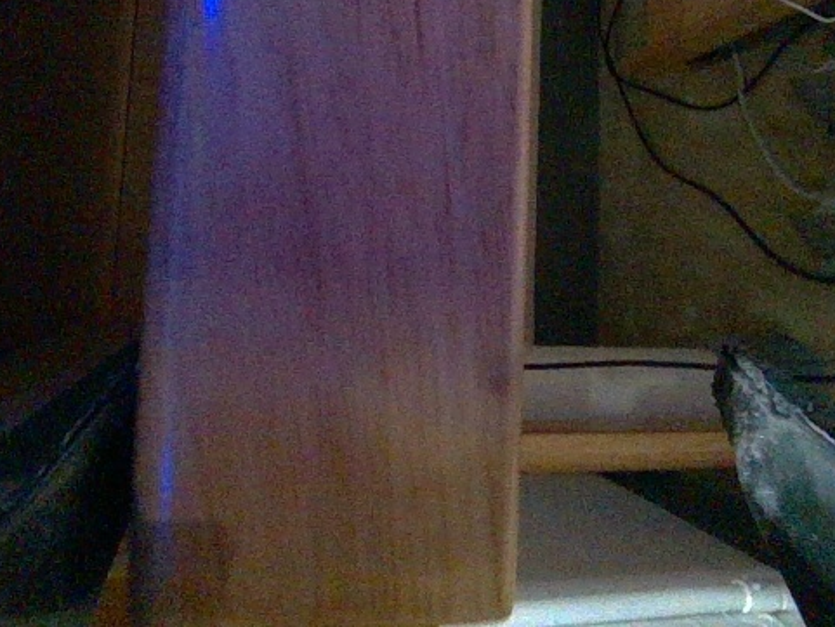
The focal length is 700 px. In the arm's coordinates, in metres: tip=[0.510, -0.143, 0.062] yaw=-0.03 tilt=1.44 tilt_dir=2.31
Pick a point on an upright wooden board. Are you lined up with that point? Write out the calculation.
Upright wooden board: at (342, 193)
Going straight down, the gripper lands: right of the image
Error right in the image ~ 0.027 m, ignoring height (the point only appears left of the landing spot because of the viewpoint)
Error up in the image ~ 0.017 m
Image right, in the arm's axes = (cos(yaw), sin(yaw)) = (cos(-0.03), sin(-0.03)) = (1.000, -0.030)
Image up, in the arm's axes = (-sin(yaw), cos(yaw)) = (0.030, 1.000)
Move = error right * image right + error up * image up = 0.027 * (1.000, -0.030) + 0.017 * (0.030, 1.000) = (0.028, 0.016) m
Goal = tip + move = (0.510, -0.143) + (0.028, 0.016) = (0.538, -0.127) m
Distance to move = sqrt(0.028**2 + 0.016**2) = 0.032 m
Lined up (within 0.02 m)? 0.032 >= 0.02, so no
